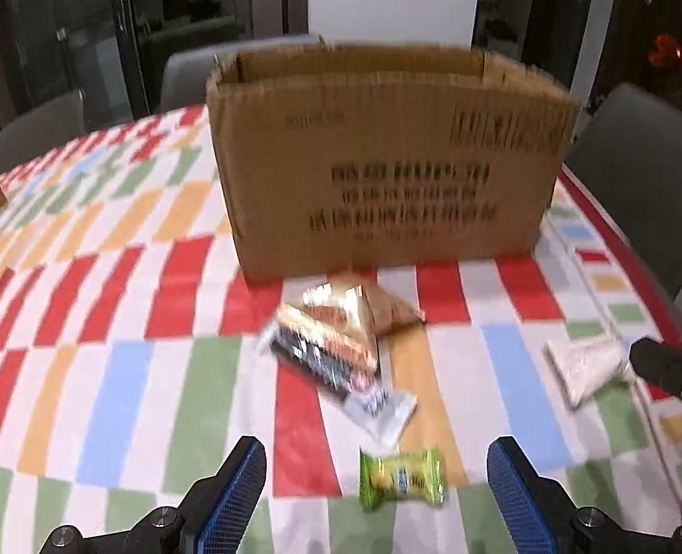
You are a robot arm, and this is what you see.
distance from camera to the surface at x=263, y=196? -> 9.0 inches
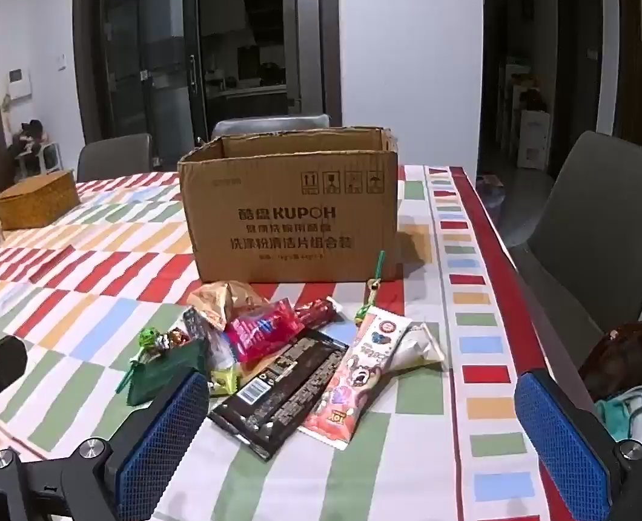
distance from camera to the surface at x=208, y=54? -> 141.3 inches
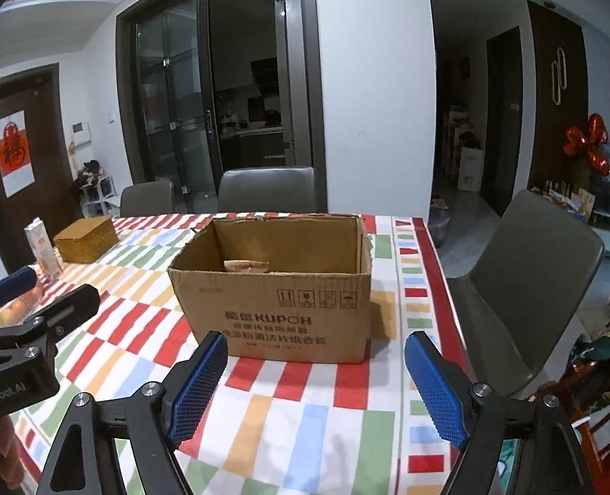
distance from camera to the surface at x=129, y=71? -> 56.4 inches
